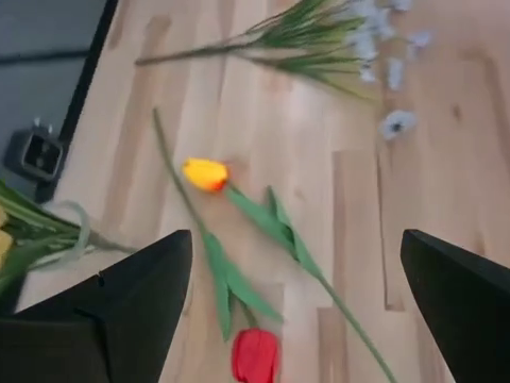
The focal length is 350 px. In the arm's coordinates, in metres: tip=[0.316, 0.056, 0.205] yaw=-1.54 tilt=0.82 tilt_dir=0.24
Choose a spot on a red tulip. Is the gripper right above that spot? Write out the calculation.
Red tulip: pixel (255, 354)
Spot straight below the gripper: (339, 312)
Error right in the image: about -0.054 m
Error up in the image: about -0.033 m
Image right, in the arm's axes = (cos(yaw), sin(yaw)) = (cos(-1.54), sin(-1.54)) = (0.031, -1.000)
Image up, in the arm's axes = (-sin(yaw), cos(yaw)) = (1.000, 0.031)
Move = error right * image right + error up * image up = -0.054 * (0.031, -1.000) + (-0.033) * (1.000, 0.031) = (-0.035, 0.053) m
New position = tip + move = (0.316, 0.056) + (-0.035, 0.053) = (0.281, 0.109) m
Distance to move = sqrt((-0.035)^2 + 0.053^2) = 0.064 m
Lined up (within 0.02 m)? 0.064 >= 0.02, so no
